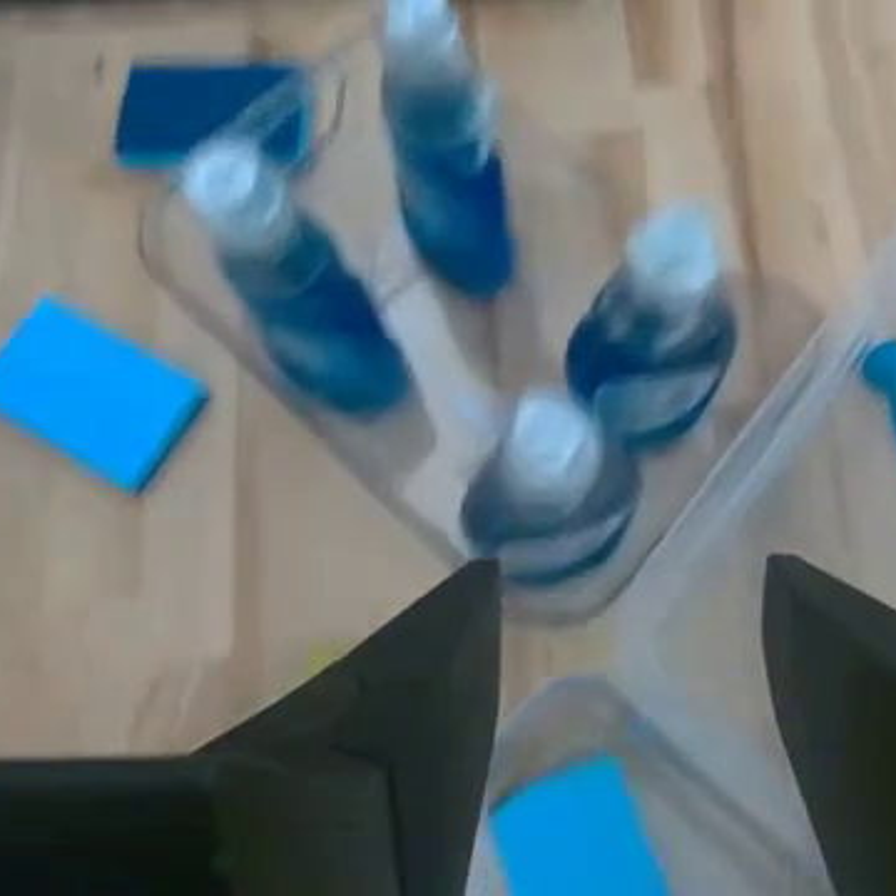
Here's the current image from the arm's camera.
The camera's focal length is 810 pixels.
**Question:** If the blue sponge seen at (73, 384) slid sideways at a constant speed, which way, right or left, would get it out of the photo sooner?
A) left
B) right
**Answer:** A

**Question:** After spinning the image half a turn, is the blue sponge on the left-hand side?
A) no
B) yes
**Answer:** A

